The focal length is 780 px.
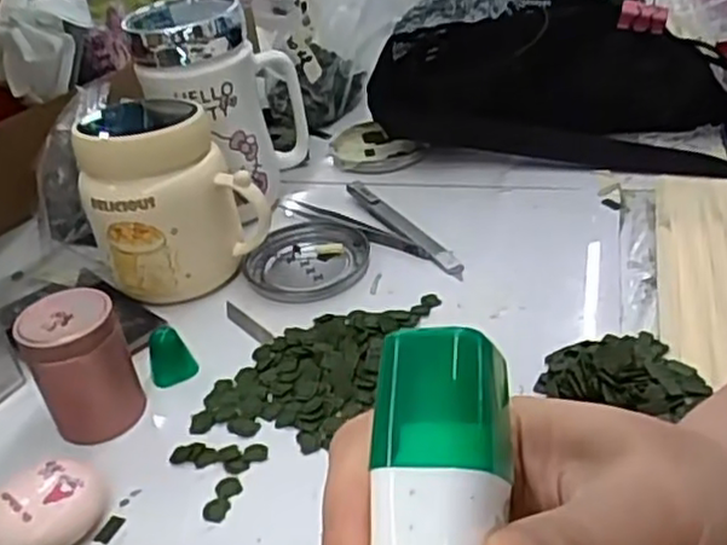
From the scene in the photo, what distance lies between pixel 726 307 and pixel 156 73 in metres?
0.36

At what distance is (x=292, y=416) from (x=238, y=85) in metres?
0.23

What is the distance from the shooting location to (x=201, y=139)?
45.6 cm

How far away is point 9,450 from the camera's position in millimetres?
388

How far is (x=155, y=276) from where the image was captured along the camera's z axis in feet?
1.53

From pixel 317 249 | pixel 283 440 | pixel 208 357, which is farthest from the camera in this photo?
pixel 317 249

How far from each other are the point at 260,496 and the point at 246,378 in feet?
0.26

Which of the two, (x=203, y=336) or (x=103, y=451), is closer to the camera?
(x=103, y=451)

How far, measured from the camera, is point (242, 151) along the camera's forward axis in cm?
52.6

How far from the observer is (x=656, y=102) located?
570mm

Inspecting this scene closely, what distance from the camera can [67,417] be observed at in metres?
0.40

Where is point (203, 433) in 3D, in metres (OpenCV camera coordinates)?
(-0.079, 0.080, 0.391)

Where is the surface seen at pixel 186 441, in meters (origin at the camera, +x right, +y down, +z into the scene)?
(-0.086, 0.083, 0.386)

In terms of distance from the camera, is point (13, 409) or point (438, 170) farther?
point (438, 170)

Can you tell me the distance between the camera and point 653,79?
0.57m

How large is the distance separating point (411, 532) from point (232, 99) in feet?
1.33

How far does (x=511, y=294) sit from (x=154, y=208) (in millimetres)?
209

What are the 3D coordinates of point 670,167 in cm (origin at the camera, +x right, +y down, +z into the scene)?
(21.9, -7.5, 55.0)

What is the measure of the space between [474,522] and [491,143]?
1.546 ft

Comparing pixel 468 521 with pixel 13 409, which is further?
pixel 13 409

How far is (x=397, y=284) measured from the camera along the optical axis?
476mm

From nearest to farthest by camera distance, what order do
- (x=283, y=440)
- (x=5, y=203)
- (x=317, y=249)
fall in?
1. (x=283, y=440)
2. (x=317, y=249)
3. (x=5, y=203)

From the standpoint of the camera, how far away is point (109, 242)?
1.502 feet
